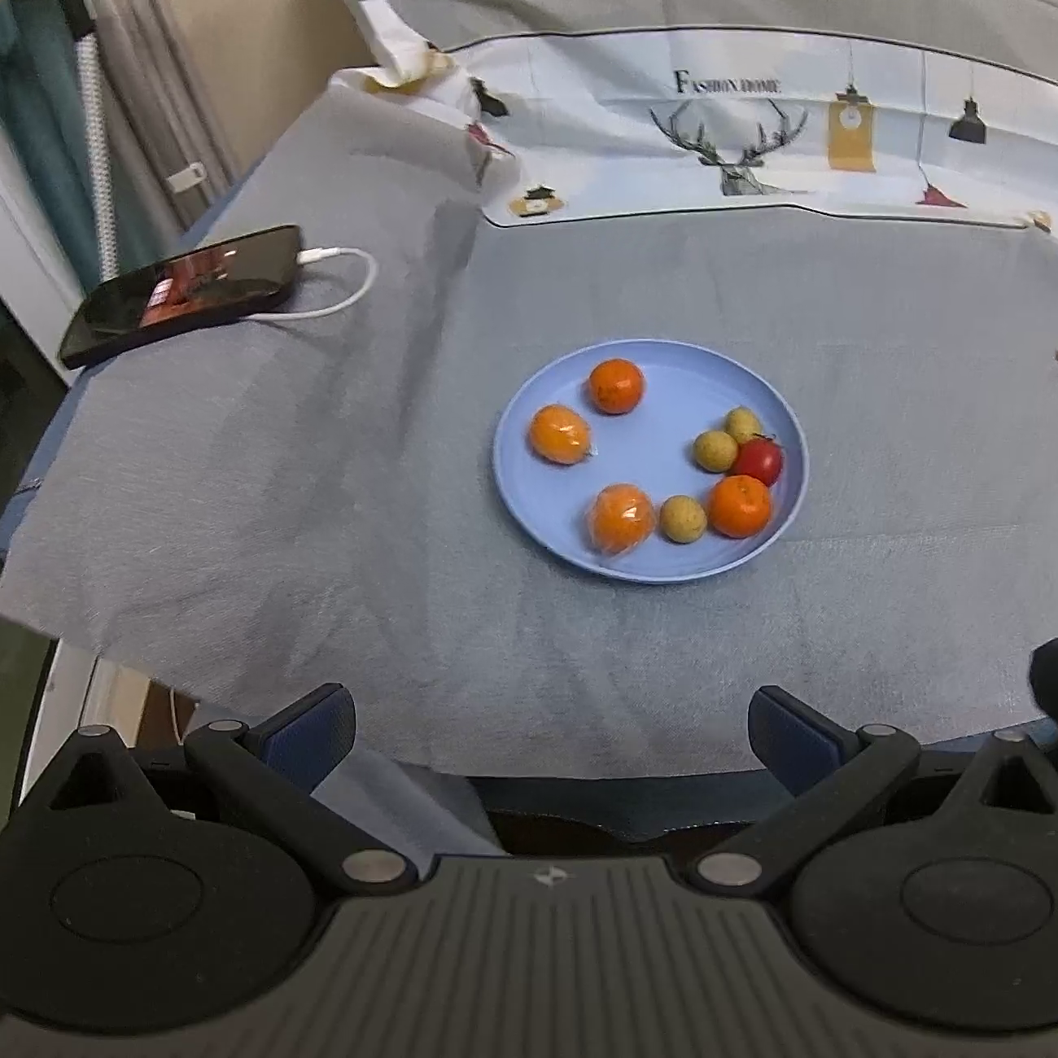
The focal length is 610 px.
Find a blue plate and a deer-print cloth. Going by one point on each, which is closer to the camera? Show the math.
Blue plate: pixel (541, 505), depth: about 36.9 cm
Deer-print cloth: pixel (777, 139), depth: about 56.3 cm
Comparison: 36.9 < 56.3
Closer: blue plate
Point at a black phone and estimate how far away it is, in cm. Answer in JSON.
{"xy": [183, 294], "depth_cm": 27.6}
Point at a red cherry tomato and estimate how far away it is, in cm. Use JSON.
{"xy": [758, 461], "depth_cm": 35.2}
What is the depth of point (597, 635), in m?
0.334
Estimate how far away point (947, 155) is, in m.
0.521
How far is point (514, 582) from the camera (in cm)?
35.1
